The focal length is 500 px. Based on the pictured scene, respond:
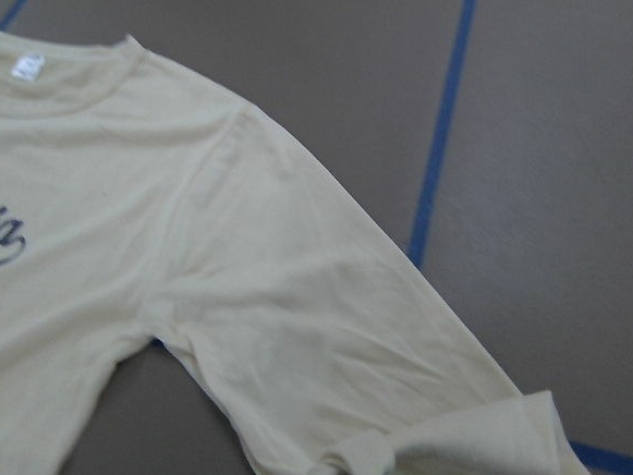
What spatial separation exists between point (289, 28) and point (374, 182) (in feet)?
0.546

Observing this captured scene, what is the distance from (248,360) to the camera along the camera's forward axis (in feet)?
0.947

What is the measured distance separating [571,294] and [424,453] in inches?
5.84

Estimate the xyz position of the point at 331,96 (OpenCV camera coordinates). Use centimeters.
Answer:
(1.1, -10.5, 37.5)

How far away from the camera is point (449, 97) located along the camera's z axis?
1.194ft

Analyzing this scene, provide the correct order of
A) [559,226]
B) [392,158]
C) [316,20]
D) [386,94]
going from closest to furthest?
[559,226]
[392,158]
[386,94]
[316,20]

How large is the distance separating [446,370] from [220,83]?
0.268 m

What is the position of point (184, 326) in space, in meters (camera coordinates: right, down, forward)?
(-0.079, 0.053, 0.303)

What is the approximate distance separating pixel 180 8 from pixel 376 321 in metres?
0.327

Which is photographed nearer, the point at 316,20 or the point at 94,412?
the point at 94,412

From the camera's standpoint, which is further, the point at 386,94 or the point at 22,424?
the point at 386,94

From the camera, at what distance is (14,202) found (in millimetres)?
358

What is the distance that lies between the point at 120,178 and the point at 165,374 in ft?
0.487

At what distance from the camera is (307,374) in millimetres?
283

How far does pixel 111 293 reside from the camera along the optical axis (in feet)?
1.040

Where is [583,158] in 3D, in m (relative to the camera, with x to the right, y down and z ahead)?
(0.175, -0.052, 0.329)

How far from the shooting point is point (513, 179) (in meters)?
0.328

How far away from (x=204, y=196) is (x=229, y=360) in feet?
0.380

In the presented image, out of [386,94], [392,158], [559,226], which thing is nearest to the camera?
[559,226]

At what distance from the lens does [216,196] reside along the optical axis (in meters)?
0.344

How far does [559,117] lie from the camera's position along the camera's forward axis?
0.346m

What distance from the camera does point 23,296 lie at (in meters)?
0.322

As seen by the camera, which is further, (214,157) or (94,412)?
(214,157)
